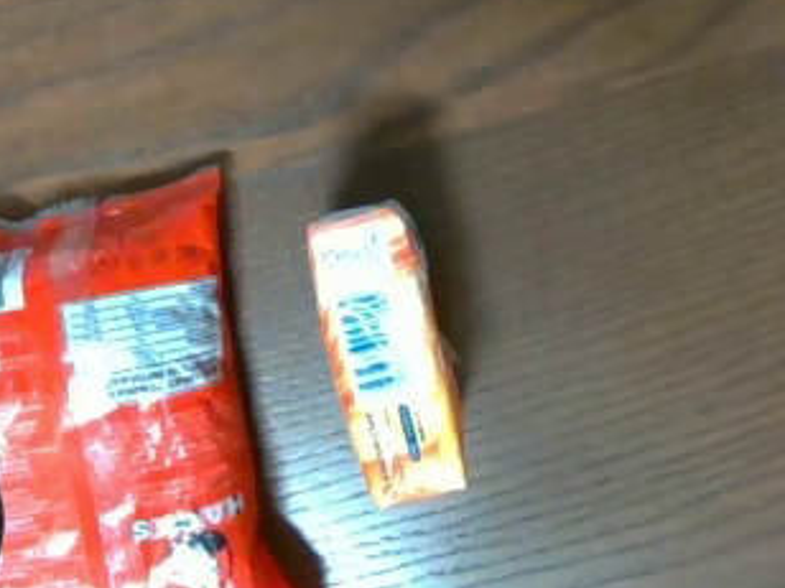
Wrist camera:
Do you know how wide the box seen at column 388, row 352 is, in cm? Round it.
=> Approx. 3 cm.
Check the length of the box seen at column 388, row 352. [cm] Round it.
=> Approx. 8 cm.
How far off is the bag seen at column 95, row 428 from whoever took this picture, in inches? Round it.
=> Approx. 9 in.
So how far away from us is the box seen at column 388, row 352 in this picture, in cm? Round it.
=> Approx. 21 cm.
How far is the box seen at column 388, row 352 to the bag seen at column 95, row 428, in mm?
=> Approx. 91 mm.
